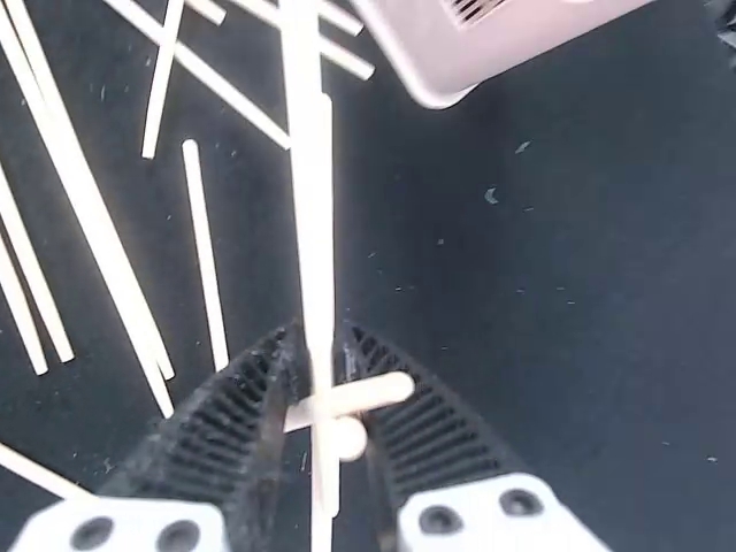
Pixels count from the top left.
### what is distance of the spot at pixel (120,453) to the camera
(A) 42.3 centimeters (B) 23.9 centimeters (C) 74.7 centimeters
(B)

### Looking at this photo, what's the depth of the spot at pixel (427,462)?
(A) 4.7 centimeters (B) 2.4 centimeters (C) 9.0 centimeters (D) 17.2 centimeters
(C)

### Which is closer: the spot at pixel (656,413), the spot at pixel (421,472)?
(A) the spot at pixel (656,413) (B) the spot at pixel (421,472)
(B)

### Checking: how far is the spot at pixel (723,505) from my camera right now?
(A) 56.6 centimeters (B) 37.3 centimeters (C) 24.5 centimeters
(B)

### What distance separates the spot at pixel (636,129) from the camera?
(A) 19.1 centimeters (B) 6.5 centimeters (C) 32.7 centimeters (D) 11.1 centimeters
(C)

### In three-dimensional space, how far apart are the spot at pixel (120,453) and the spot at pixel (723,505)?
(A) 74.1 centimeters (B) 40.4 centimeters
(B)

